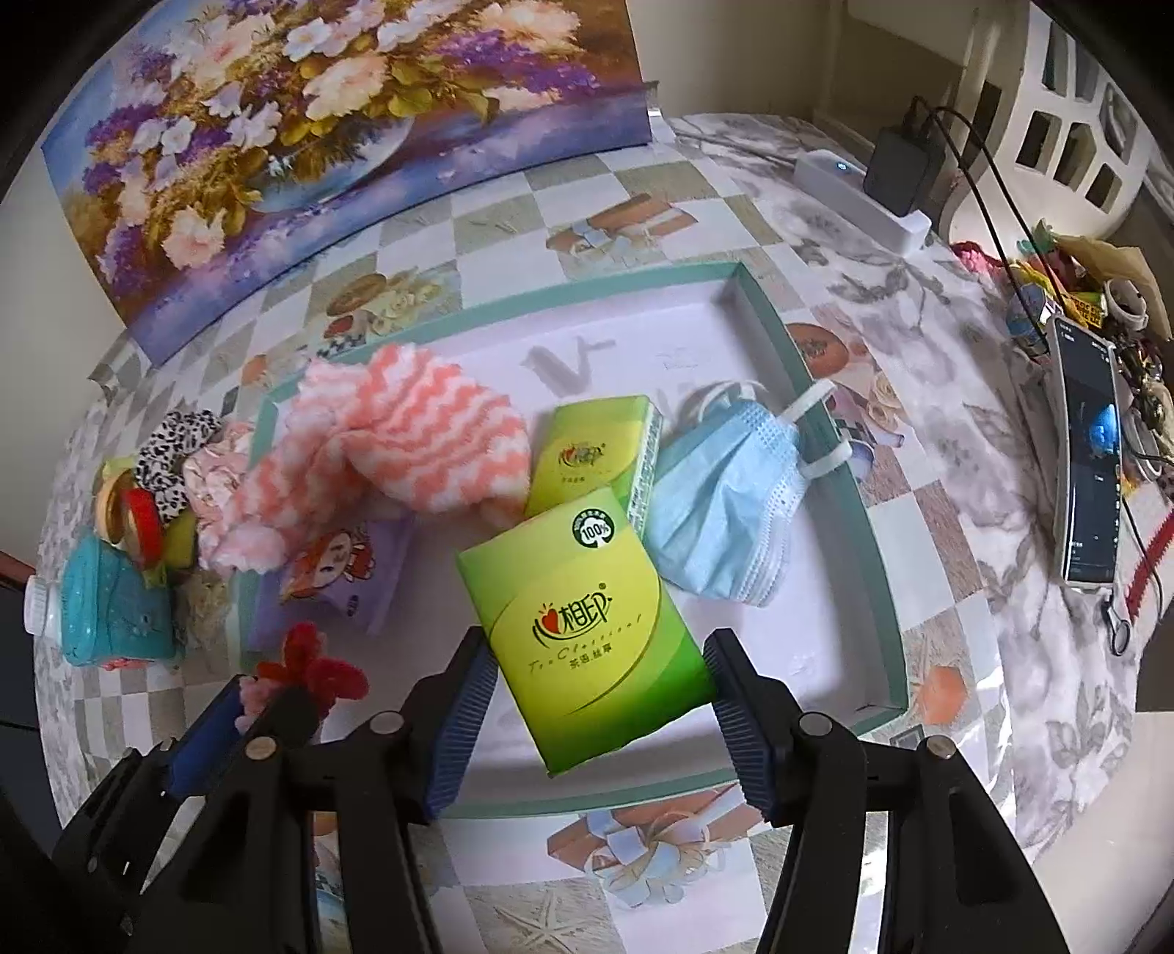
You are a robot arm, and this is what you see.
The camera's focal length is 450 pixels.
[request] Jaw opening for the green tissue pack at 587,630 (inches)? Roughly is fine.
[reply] Maybe 2 in.
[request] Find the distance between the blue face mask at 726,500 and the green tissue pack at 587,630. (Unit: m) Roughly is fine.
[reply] ~0.09 m
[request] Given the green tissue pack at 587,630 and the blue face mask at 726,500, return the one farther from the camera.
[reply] Farther: the blue face mask
